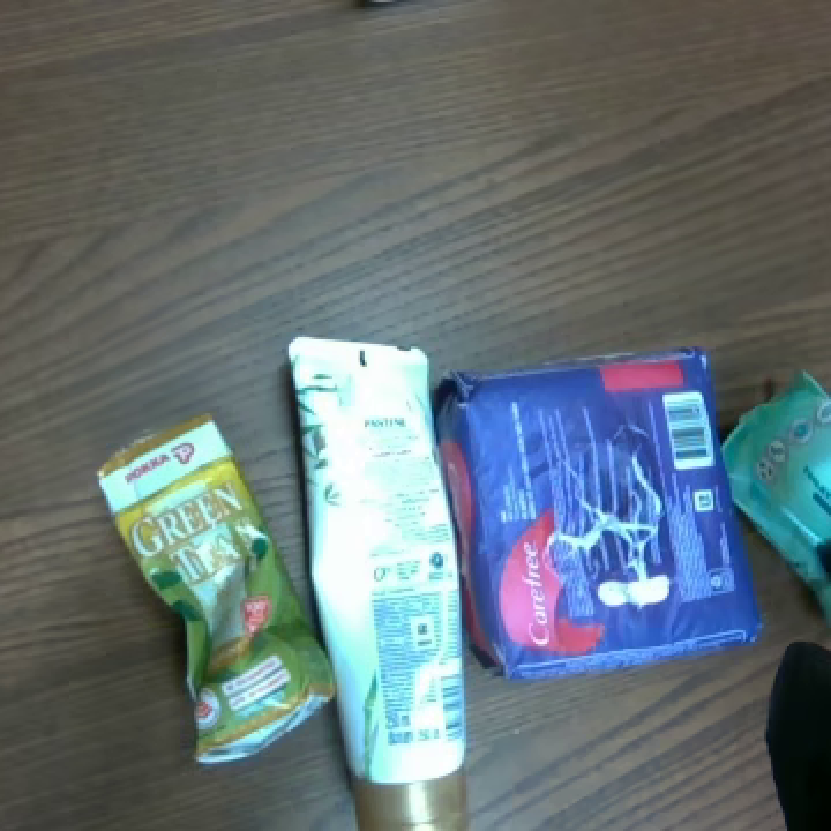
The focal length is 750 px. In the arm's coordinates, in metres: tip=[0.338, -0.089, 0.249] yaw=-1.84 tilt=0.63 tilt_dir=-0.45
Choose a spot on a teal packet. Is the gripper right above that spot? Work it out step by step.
Teal packet: at (813, 485)
Where the gripper would land: (294, 584)
Error right in the image ≈ 0.228 m
Error up in the image ≈ 0.044 m
Image right, in the arm's axes = (cos(yaw), sin(yaw)) = (cos(-1.84), sin(-1.84)) = (-0.266, -0.964)
Image up, in the arm's axes = (-sin(yaw), cos(yaw)) = (0.964, -0.266)
Move = error right × image right + error up × image up = 0.228 × (-0.266, -0.964) + 0.044 × (0.964, -0.266) = (-0.018, -0.231) m
New position = tip + move = (0.338, -0.089) + (-0.018, -0.231) = (0.320, -0.320) m
Length of the move = √((-0.018)² + (-0.231)²) = 0.232 m
Lined up (within 0.02 m)? 0.232 ≥ 0.02, so no
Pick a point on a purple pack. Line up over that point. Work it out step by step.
Purple pack: at (608, 587)
Where the gripper would land: (294, 584)
Error right in the image ≈ 0.127 m
Error up in the image ≈ 0.000 m
Image right, in the arm's axes = (cos(yaw), sin(yaw)) = (cos(-1.84), sin(-1.84)) = (-0.266, -0.964)
Image up, in the arm's axes = (-sin(yaw), cos(yaw)) = (0.964, -0.266)
Move = error right × image right + error up × image up = 0.127 × (-0.266, -0.964) + 0.000 × (0.964, -0.266) = (-0.034, -0.122) m
New position = tip + move = (0.338, -0.089) + (-0.034, -0.122) = (0.304, -0.211) m
Length of the move = √((-0.034)² + (-0.122)²) = 0.127 m
Lined up to begin with (within 0.02 m)? 0.127 ≥ 0.02, so no
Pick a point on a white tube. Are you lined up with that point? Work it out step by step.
White tube: at (382, 543)
Where the gripper would land: (294, 584)
Error right in the image ≈ 0.037 m
Error up in the image ≈ 0.017 m
Image right, in the arm's axes = (cos(yaw), sin(yaw)) = (cos(-1.84), sin(-1.84)) = (-0.266, -0.964)
Image up, in the arm's axes = (-sin(yaw), cos(yaw)) = (0.964, -0.266)
Move = error right × image right + error up × image up = 0.037 × (-0.266, -0.964) + 0.017 × (0.964, -0.266) = (0.007, -0.040) m
New position = tip + move = (0.338, -0.089) + (0.007, -0.040) = (0.345, -0.129) m
Length of the move = √(0.007² + (-0.040)²) = 0.041 m
Lined up (within 0.02 m)? 0.041 ≥ 0.02, so no
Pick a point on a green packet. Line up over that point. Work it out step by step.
Green packet: at (188, 518)
Where the gripper would land: (294, 584)
Error right in the image ≈ -0.044 m
Error up in the image ≈ 0.026 m
Image right, in the arm's axes = (cos(yaw), sin(yaw)) = (cos(-1.84), sin(-1.84)) = (-0.266, -0.964)
Image up, in the arm's axes = (-sin(yaw), cos(yaw)) = (0.964, -0.266)
Move = error right × image right + error up × image up = -0.044 × (-0.266, -0.964) + 0.026 × (0.964, -0.266) = (0.037, 0.035) m
New position = tip + move = (0.338, -0.089) + (0.037, 0.035) = (0.375, -0.054) m
Length of the move = √(0.037² + 0.035²) = 0.051 m
Lined up to begin with (within 0.02 m)? 0.051 ≥ 0.02, so no
